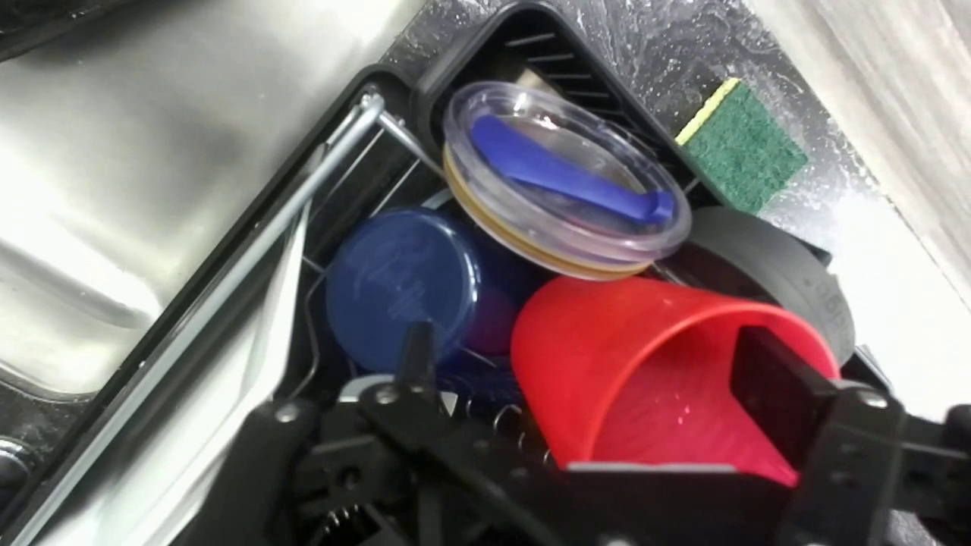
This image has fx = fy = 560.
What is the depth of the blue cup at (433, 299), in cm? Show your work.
Physical span ~ 6.7 cm
Edge pixels: (328, 271), (513, 321)
Apparent span = sqrt((513 - 328)**2 + (321 - 271)**2) = 192 px
Distance = focal length * physical span / apparent span = 560 * 6.7 / 192 = 19.5 cm
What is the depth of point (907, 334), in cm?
47.2
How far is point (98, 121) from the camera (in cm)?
42.5
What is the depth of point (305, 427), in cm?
10.3
